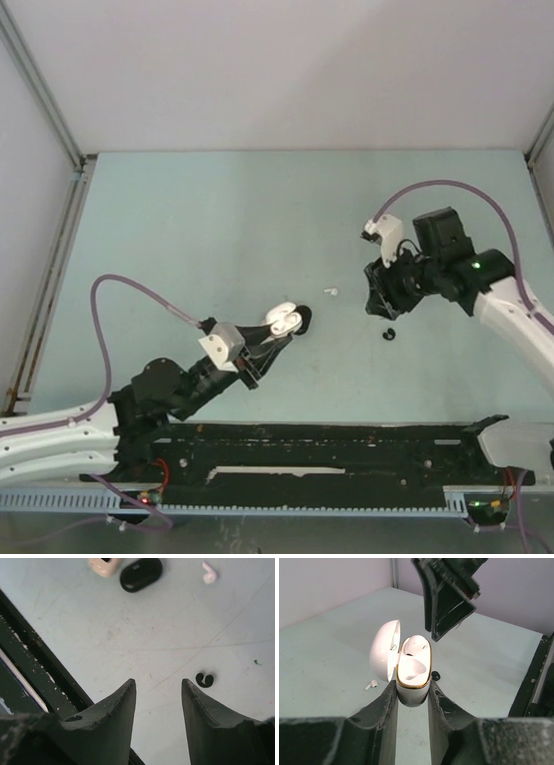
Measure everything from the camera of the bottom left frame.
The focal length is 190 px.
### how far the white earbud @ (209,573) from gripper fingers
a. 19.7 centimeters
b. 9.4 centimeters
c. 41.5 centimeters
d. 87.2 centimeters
a. 19.7 centimeters

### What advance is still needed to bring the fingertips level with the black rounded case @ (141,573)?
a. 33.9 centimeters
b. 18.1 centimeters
b. 18.1 centimeters

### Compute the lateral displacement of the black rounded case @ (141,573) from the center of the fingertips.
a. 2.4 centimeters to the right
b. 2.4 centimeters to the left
b. 2.4 centimeters to the left

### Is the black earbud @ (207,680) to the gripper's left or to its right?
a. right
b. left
a. right

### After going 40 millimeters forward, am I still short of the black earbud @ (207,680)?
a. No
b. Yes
b. Yes

